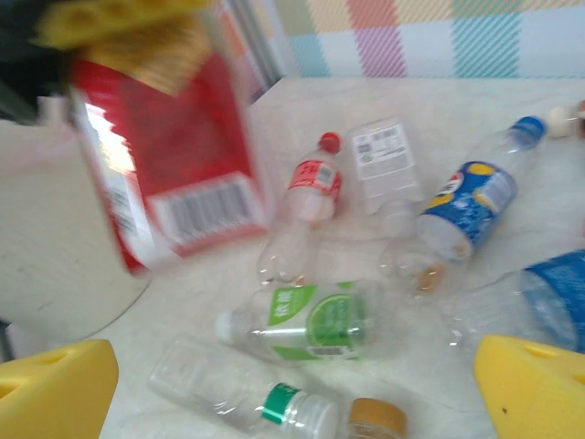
Between the spot at (459, 145) and the green-labelled bottle at pixel (320, 325), how far is it (centimeters)?

30.1

Please tell me the depth of the green-labelled bottle at pixel (320, 325) as seen from the camera. (in centimeters)

28.9

Estimate depth: the spot at (90, 422). (in centimeters)

8.2

